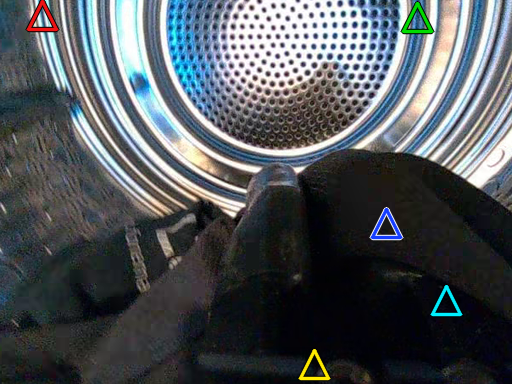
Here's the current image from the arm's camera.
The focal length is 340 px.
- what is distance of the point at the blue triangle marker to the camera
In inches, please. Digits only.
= 2.9
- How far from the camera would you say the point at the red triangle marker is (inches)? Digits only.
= 17.2
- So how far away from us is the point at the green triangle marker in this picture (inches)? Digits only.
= 15.9
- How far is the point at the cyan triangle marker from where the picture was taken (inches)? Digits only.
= 2.4
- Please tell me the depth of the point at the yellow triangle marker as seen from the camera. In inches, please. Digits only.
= 2.5
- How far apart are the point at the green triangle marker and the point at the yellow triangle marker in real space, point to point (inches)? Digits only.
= 18.1
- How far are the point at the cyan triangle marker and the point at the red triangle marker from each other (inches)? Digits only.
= 21.6
